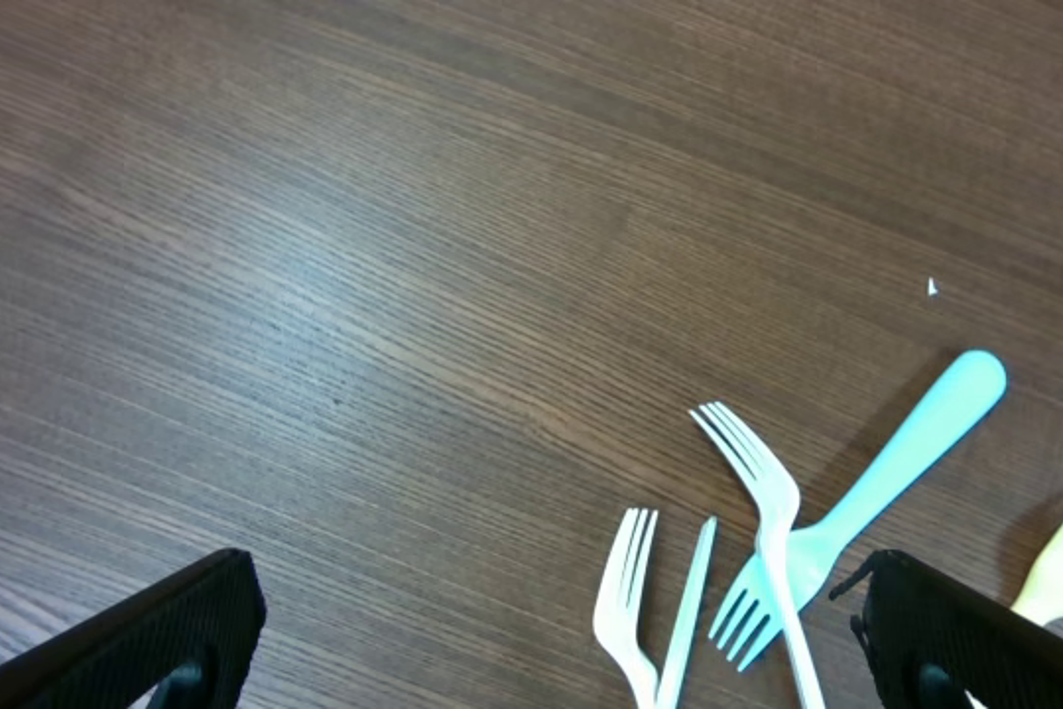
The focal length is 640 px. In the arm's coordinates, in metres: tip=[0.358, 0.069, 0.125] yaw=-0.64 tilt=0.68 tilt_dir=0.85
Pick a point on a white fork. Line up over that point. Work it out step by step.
White fork: at (615, 621)
Spot straight below the gripper: (535, 534)
Error right in the picture ≈ 0.029 m
Error up in the picture ≈ -0.029 m
Picture right, in the arm's axes = (cos(yaw), sin(yaw)) = (cos(-0.64), sin(-0.64)) = (0.802, -0.597)
Picture up, in the arm's axes = (-sin(yaw), cos(yaw)) = (0.597, 0.802)
Move = error right × picture right + error up × picture up = 0.029 × (0.802, -0.597) + (-0.029) × (0.597, 0.802) = (0.006, -0.041) m
Goal = tip + move = (0.358, 0.069) + (0.006, -0.041) = (0.364, 0.028) m
Distance to move = √(0.006² + (-0.041)²) = 0.041 m
Already lined up (within 0.02 m)? 0.041 ≥ 0.02, so no
